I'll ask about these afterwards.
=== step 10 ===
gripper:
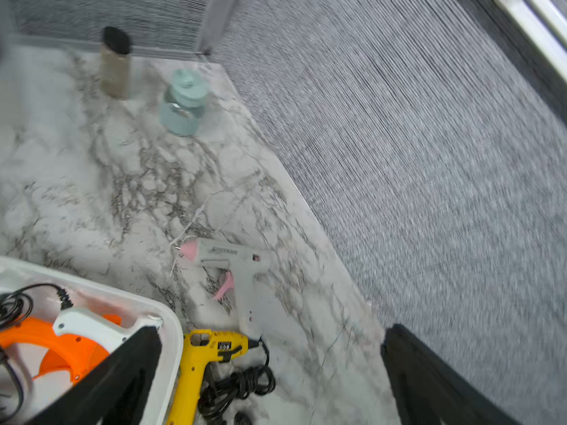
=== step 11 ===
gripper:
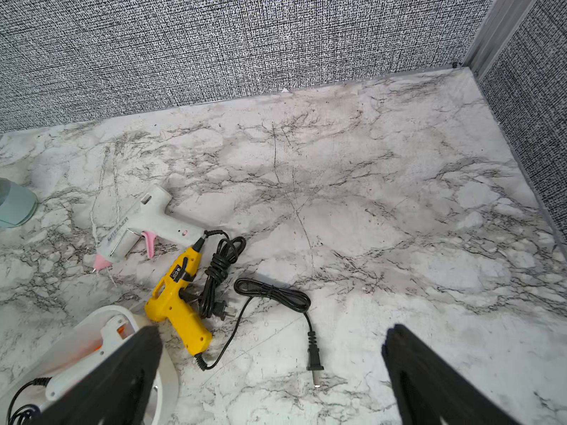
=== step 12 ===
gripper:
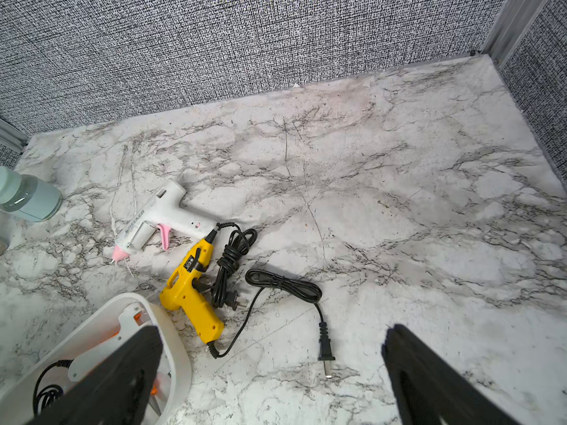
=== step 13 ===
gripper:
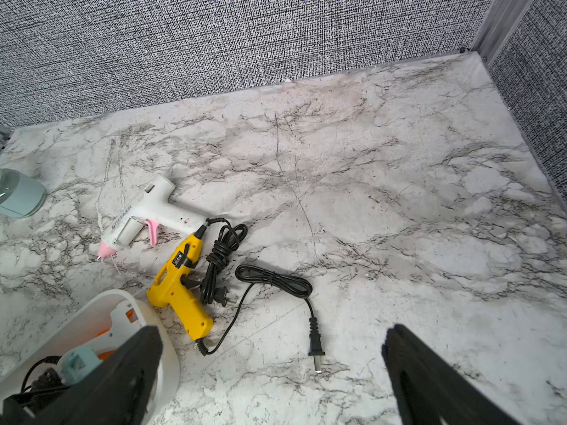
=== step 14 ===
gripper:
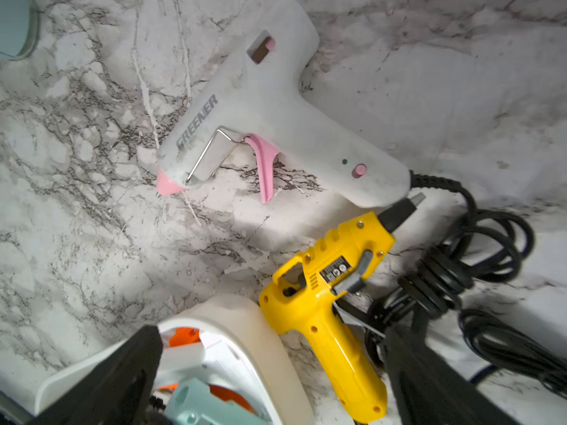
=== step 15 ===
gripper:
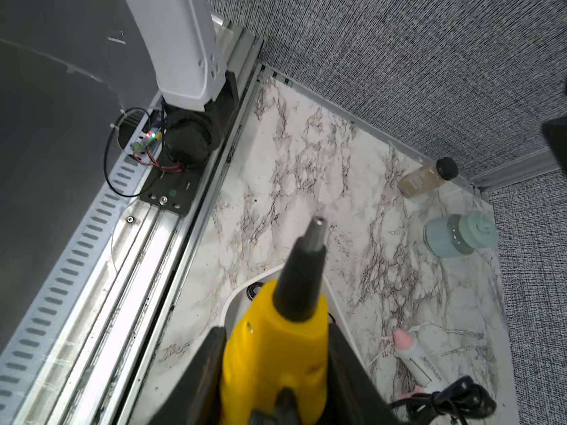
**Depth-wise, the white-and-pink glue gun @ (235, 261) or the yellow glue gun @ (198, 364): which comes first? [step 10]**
the yellow glue gun

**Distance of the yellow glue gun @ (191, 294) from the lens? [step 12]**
34.9 centimetres

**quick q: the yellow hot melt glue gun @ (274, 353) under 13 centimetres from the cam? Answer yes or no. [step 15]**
yes

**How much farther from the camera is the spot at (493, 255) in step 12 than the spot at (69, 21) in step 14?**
9.9 centimetres

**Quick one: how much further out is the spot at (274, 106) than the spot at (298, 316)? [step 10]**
15.4 centimetres

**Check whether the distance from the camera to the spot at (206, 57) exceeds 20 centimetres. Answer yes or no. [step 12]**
yes

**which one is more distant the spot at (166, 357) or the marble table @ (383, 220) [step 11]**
the marble table @ (383, 220)

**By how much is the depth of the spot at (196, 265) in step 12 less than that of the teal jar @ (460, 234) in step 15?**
11.4 centimetres

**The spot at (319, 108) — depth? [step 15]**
55.4 centimetres

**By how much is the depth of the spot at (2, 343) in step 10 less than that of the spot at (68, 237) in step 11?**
19.8 centimetres

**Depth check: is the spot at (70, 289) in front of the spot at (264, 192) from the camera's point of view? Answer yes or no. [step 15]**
yes

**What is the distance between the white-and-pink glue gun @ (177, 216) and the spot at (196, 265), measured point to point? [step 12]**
9.4 centimetres

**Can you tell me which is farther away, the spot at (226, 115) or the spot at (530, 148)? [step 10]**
the spot at (226, 115)

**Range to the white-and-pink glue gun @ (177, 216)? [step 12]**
40.3 centimetres

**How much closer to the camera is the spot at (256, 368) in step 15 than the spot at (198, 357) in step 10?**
26.0 centimetres

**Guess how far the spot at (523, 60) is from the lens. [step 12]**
41.3 centimetres

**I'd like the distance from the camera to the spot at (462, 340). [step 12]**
29.8 centimetres

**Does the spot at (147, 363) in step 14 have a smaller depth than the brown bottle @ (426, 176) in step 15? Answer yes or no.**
yes

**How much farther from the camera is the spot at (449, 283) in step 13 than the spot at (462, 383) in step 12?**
25.3 centimetres

